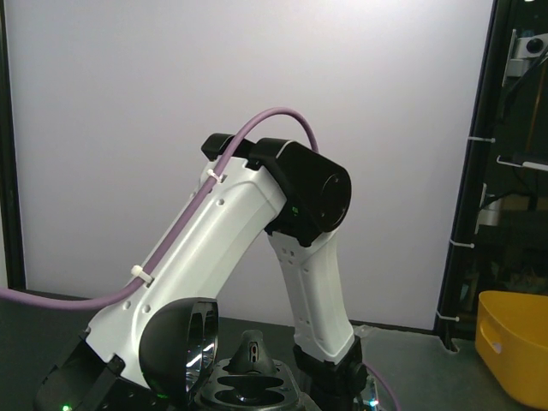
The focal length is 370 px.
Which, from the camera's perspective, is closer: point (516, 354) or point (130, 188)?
point (516, 354)

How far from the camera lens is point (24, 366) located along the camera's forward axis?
594 mm

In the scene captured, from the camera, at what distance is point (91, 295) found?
2.851 ft

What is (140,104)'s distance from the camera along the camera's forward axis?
77.3 centimetres

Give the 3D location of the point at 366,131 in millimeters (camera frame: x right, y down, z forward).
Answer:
(179, -145, 747)

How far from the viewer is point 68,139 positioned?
0.806m

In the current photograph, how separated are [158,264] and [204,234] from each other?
0.040 m

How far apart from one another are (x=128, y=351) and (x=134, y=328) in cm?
1.5

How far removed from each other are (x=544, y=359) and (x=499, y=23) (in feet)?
1.826

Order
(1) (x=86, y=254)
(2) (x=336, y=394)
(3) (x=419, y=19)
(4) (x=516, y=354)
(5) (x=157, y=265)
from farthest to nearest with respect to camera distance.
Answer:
(1) (x=86, y=254) > (3) (x=419, y=19) > (4) (x=516, y=354) > (2) (x=336, y=394) > (5) (x=157, y=265)

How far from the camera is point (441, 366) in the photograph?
705 millimetres

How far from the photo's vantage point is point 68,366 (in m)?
0.245

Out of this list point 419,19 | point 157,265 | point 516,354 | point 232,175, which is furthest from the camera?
point 419,19

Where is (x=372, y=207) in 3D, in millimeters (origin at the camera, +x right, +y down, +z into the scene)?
(198, 5, 778)

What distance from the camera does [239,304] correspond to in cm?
83.3

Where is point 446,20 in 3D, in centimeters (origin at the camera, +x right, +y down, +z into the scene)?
(31.0, -33.5, 69.5)

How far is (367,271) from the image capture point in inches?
31.72

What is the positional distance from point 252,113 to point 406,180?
336mm

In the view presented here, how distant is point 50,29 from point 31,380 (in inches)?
27.23

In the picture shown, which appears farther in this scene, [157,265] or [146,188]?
[146,188]

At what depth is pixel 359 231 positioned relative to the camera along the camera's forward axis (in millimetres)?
791

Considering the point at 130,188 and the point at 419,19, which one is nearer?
the point at 419,19

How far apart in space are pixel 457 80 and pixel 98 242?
2.719ft
